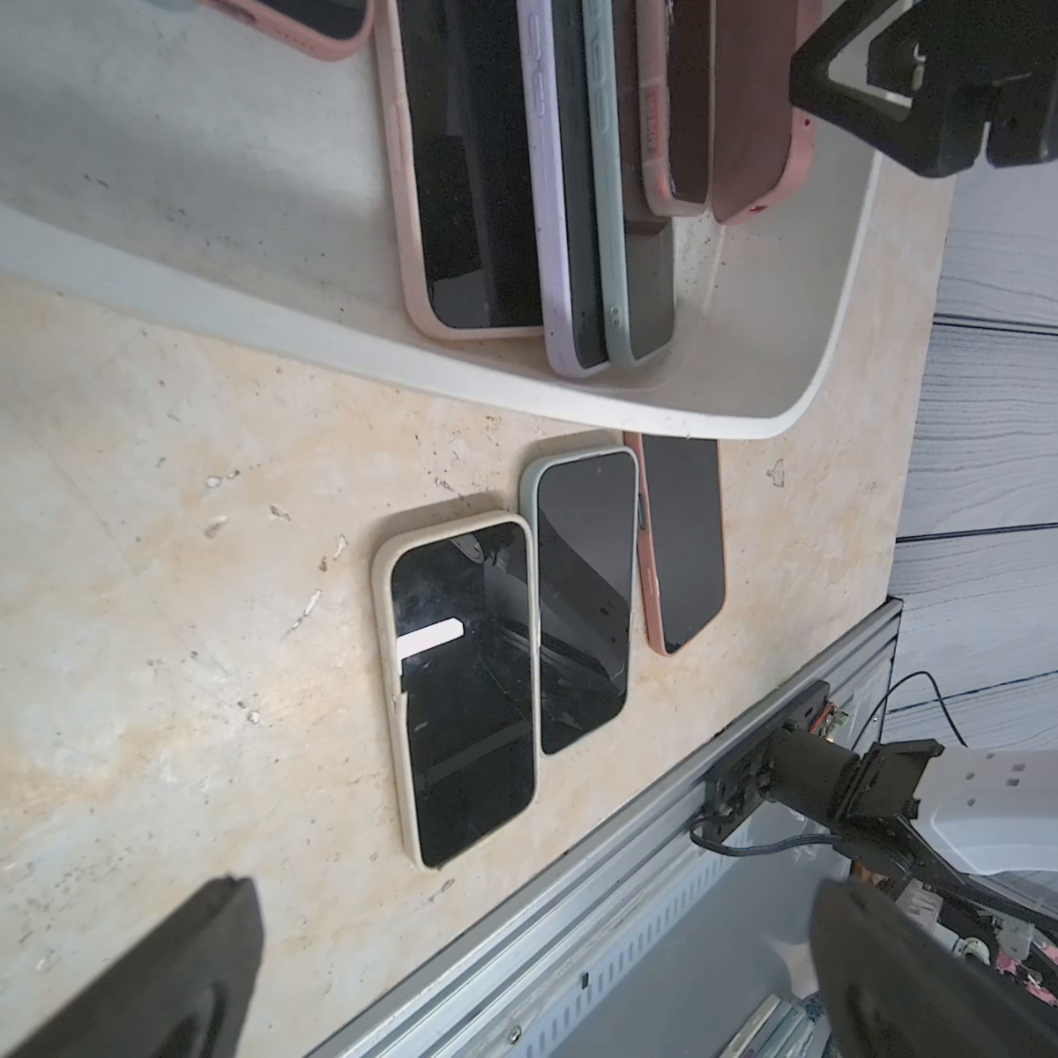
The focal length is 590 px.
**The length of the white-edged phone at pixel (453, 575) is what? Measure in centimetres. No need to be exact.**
15cm.

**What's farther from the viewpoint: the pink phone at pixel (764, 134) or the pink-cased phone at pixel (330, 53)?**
The pink phone.

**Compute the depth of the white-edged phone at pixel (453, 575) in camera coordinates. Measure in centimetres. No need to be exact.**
24cm.

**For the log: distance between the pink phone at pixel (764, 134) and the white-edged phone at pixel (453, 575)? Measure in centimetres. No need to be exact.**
20cm.

